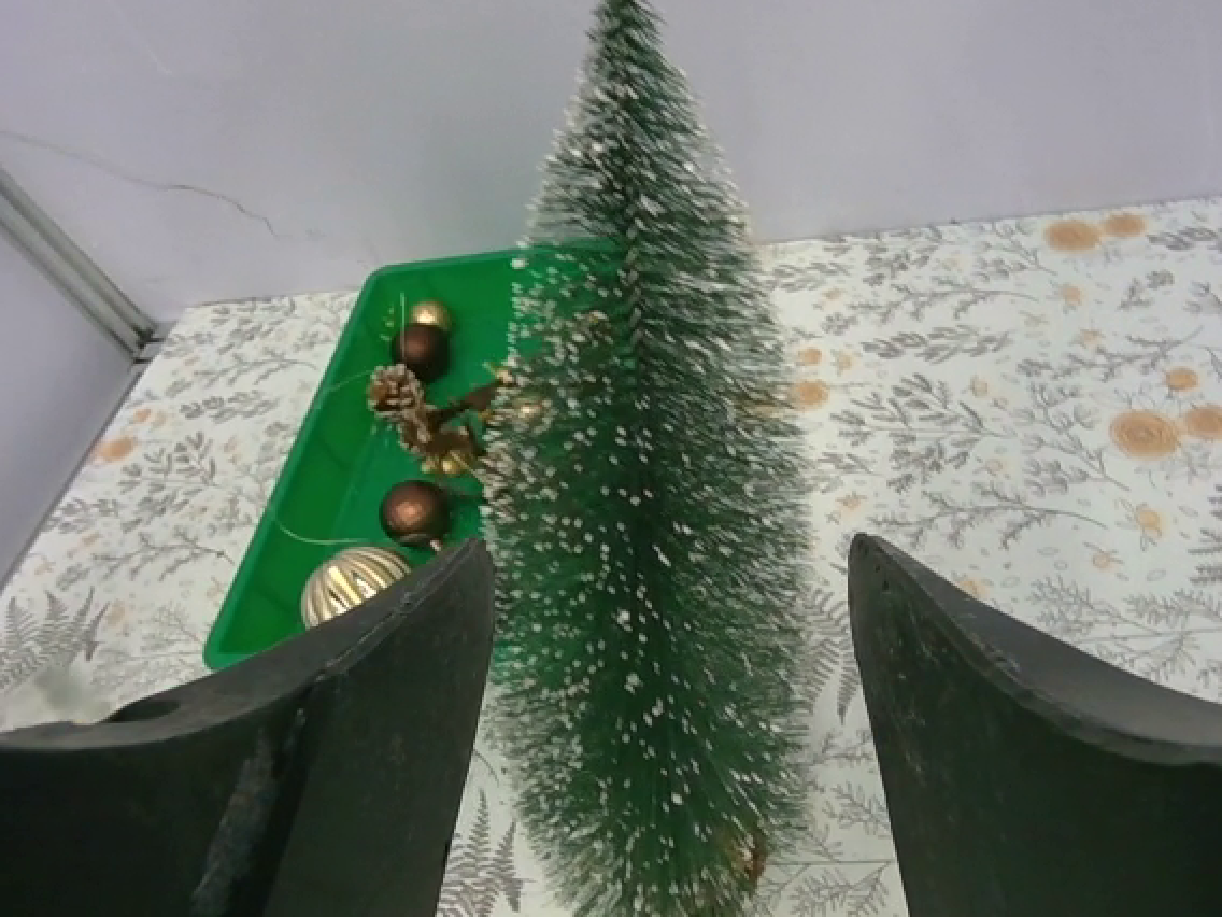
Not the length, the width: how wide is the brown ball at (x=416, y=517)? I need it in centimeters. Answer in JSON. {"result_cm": 4.8}
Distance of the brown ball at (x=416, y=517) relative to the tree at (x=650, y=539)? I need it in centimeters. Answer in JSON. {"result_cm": 39.4}
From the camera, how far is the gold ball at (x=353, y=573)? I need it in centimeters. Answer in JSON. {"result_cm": 51.3}
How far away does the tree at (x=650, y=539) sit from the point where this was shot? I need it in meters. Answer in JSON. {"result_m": 0.223}
